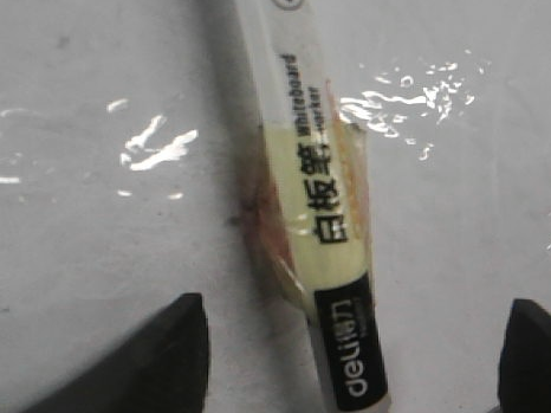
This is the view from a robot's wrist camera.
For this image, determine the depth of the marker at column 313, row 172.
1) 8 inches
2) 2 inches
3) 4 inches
3
